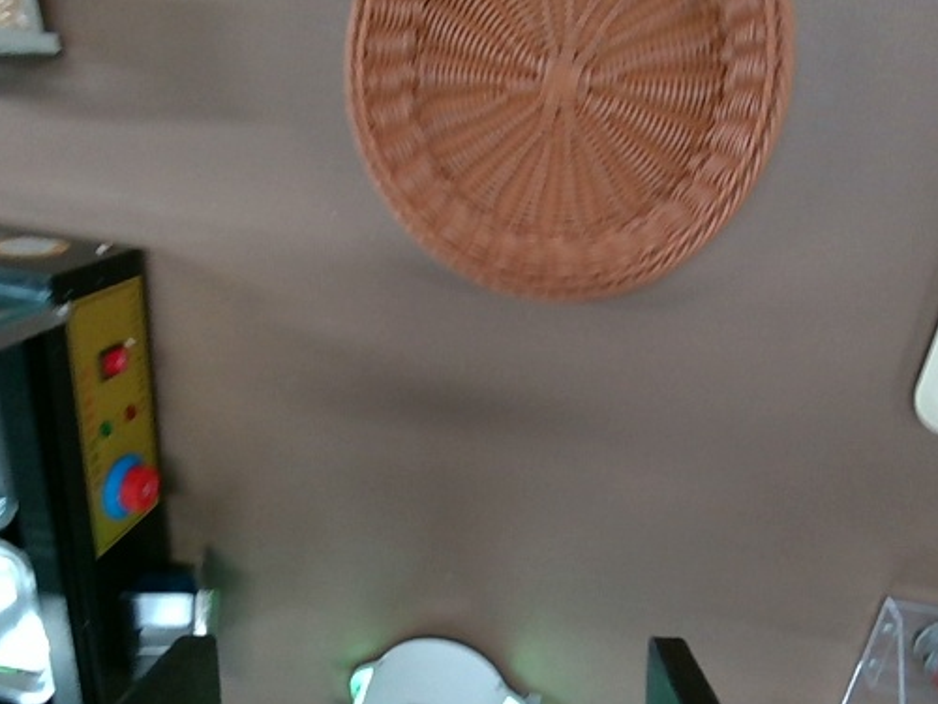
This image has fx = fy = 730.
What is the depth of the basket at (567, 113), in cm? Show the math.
Physical span ≈ 28.6 cm
Opposite edges: (353, 126), (779, 126)
Span in pixels = 779 − 353 = 426 px
Depth = focal length × physical span ÷ span in pixels = 730 × 28.6 ÷ 426 = 49.0 cm
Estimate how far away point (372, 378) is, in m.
0.645
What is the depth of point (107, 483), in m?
0.633
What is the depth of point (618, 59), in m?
0.508
